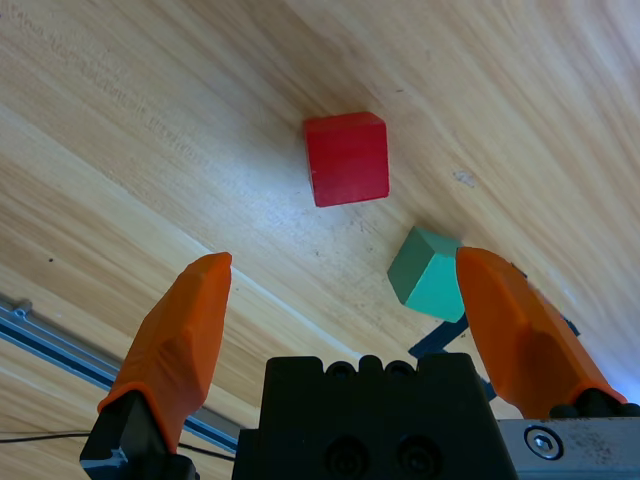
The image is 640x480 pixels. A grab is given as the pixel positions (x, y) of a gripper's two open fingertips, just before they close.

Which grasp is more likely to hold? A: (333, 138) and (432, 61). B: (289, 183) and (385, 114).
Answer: B

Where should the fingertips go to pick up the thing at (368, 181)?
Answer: [[286, 162], [394, 146]]

